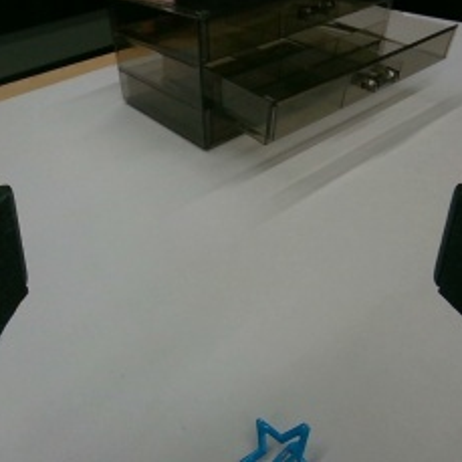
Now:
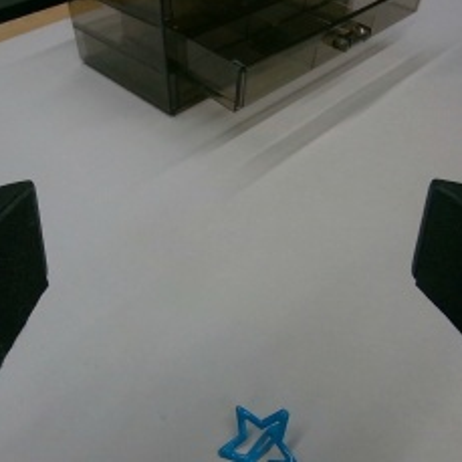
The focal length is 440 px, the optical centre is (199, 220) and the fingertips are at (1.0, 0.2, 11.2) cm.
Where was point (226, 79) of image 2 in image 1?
[259, 115]
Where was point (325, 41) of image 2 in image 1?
[354, 82]
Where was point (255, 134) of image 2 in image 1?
[286, 168]
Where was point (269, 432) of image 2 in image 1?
[289, 447]
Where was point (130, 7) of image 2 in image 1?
[171, 50]
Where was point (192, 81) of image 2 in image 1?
[227, 118]
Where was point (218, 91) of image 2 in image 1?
[253, 128]
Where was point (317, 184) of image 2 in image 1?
[346, 215]
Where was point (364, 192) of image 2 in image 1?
[393, 223]
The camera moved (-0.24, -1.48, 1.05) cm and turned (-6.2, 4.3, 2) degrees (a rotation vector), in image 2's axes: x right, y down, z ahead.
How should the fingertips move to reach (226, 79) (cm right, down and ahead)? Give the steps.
Same point in image 1: (259, 115)
Lens distortion: small, but the point shifts too little to triangulate reliably
Estimated depth ≈ 28.1 cm
Right of the camera = (x − centre x) × depth ÷ focal length = (226 − 199) × 28.1 ÷ 440 = 1.7 cm
Down from the camera = (y − centre y) × depth ÷ focal length = (79 − 220) × 28.1 ÷ 440 = -9.0 cm
From the fingertips = (right, down, depth) − fingertips = (1.7, -9.0, 28.1) − (1.0, 0.2, 11.2) = (0.7, -9.2, 16.9) cm
Between the fingers? no
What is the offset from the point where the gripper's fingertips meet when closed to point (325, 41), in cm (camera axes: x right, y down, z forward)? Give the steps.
Same point in image 1: (354, 82)
Lens distortion: small
Corrected for the turn = (354, 82) rotated by (6.2, -4.3, -2) degrees = (318, 27)
Shift in y = 27 − 41 = -14 px
Pixels from centre = 27 − 220 = -193 px
Depth = (focal length × move down − pixels from centre × move ahead) ÷ shift = (440 × (-1.48) − (-193) × 1.05) ÷ (-14) = (-651.2 − (-202.65)) ÷ (-14) = -448.55 ÷ (-14) = 32.0 cm
Right of the camera = (x − centre x) × depth ÷ focal length = (325 − 199) × 32.0 ÷ 440 = 9.2 cm
Down from the camera = (y − centre y) × depth ÷ focal length = (41 − 220) × 32.0 ÷ 440 = -13.0 cm
From the fingertips = (right, down, depth) − fingertips = (9.2, -13.0, 32.0) − (1.0, 0.2, 11.2) = (8.2, -13.2, 20.8) cm
Between the fingers? no
